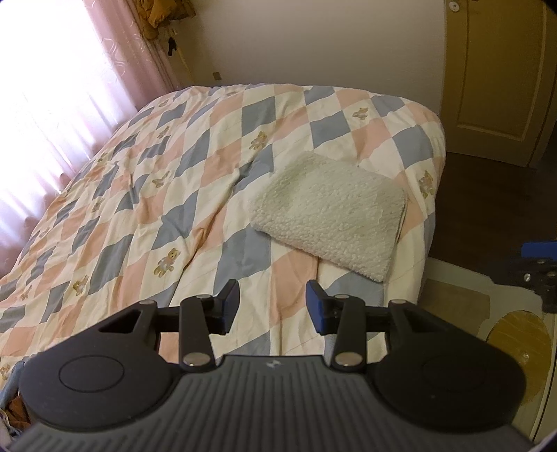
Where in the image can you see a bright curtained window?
(52, 97)

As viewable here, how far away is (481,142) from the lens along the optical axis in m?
1.171

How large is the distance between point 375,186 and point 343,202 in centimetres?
8.7

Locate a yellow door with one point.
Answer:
(494,76)

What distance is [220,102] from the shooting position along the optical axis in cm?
93.1

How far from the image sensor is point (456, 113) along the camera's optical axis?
114.0 cm

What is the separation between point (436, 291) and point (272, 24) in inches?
77.77

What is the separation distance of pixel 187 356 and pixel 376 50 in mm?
1877

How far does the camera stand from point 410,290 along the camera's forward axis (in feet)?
1.350

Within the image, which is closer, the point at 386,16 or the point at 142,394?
the point at 142,394

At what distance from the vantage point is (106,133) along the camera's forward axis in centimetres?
158.5

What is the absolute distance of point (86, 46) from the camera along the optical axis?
1191mm

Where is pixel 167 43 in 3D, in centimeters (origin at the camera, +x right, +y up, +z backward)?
(-89.1, 150.6, -165.9)

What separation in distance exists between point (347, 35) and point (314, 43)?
25.8cm

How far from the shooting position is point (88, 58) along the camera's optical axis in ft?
4.083

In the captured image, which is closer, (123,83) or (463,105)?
(463,105)

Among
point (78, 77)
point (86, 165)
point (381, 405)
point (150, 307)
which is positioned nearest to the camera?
point (381, 405)

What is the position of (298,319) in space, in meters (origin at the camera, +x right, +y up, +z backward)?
(0.041, -0.160, -0.413)

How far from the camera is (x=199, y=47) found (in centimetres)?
191.0

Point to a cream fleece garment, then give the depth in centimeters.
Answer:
(330, 216), 47.2 centimeters
